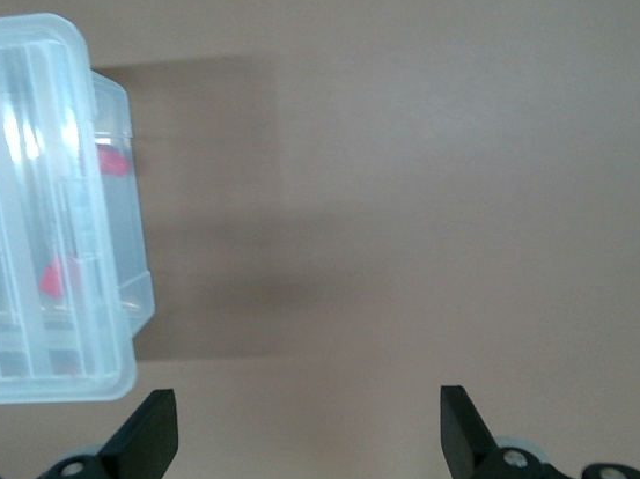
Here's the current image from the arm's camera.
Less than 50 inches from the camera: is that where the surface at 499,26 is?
yes
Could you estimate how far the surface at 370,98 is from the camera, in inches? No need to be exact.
The camera is separated from the surface at 370,98 by 23 inches.
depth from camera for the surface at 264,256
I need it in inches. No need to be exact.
The surface at 264,256 appears at a camera distance of 25 inches.
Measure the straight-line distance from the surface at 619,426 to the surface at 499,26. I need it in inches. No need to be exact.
A straight line from the surface at 619,426 to the surface at 499,26 would be 23 inches long.
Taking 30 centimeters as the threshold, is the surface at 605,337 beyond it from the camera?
yes
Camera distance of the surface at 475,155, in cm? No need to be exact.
Relative to the camera, the surface at 475,155 sits at a depth of 58 centimeters.
